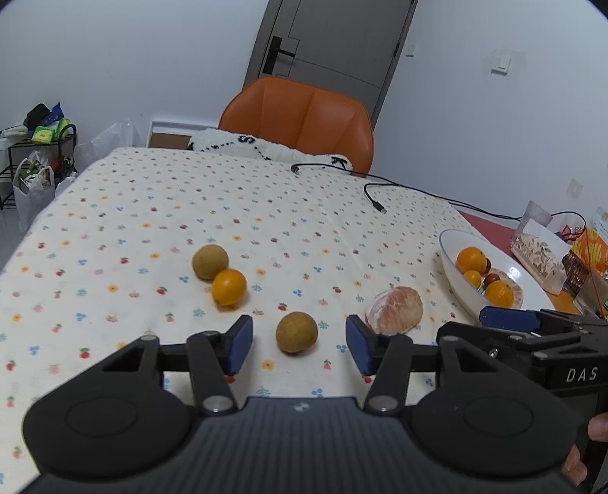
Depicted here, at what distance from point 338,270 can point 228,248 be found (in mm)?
104

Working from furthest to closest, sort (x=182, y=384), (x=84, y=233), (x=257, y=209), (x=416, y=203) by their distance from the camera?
(x=416, y=203)
(x=257, y=209)
(x=84, y=233)
(x=182, y=384)

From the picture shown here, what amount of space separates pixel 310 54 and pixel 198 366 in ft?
5.743

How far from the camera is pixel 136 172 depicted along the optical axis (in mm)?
321

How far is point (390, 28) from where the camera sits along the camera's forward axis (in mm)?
1314

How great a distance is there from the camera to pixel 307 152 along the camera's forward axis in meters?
0.866

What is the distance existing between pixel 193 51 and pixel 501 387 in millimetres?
1735

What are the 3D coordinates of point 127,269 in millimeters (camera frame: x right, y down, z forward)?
(-134, 12, 187)

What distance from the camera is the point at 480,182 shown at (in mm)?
1000

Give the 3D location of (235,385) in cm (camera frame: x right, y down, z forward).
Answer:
(-3.8, 7.4, 14.5)

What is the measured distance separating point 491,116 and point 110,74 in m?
1.951

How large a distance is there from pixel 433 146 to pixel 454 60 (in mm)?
507

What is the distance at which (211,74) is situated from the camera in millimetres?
1296

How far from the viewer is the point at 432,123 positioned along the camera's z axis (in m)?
1.246

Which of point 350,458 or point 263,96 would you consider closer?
point 350,458

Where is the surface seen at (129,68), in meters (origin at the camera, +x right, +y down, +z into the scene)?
(-0.967, -1.040, 1.107)

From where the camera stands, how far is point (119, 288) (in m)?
0.171

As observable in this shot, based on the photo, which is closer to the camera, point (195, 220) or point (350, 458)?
point (350, 458)

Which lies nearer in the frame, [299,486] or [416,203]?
[299,486]

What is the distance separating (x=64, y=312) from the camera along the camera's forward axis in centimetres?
13.6

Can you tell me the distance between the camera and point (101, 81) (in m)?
1.081

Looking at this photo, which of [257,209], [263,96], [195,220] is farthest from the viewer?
[263,96]

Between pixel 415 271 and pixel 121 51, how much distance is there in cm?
177.0
